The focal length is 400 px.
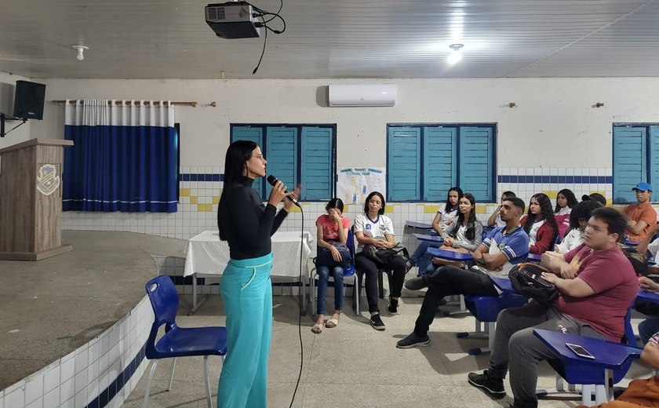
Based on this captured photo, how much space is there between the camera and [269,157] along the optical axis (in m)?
5.68

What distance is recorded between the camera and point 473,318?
401 cm

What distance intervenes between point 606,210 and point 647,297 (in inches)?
26.7

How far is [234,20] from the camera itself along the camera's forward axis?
2742mm

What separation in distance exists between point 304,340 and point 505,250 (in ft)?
5.99

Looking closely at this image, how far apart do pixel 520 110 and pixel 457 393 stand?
14.1 ft

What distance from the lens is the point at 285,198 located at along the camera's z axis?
211 cm

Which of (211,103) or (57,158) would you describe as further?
(211,103)

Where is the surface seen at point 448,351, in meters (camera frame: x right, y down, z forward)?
(0.96, 1.19, 3.24)

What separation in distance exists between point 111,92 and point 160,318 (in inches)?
180

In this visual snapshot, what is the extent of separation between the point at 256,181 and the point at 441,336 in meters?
3.23

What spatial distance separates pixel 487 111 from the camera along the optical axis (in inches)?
219

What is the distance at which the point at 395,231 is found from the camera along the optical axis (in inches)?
224

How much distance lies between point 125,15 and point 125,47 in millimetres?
955

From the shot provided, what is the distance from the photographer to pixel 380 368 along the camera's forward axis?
9.70ft

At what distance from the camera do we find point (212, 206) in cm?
574

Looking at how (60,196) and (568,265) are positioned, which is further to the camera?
(60,196)

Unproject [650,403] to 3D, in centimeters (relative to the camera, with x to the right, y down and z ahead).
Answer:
(121, 75, 151)

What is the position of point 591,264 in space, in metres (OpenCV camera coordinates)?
(1.42, 0.32, 2.17)

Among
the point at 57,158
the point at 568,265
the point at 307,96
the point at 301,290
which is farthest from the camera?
the point at 307,96

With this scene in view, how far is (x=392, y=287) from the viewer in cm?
419

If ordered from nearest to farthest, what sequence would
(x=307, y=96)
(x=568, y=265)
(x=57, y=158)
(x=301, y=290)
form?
(x=568, y=265), (x=57, y=158), (x=301, y=290), (x=307, y=96)
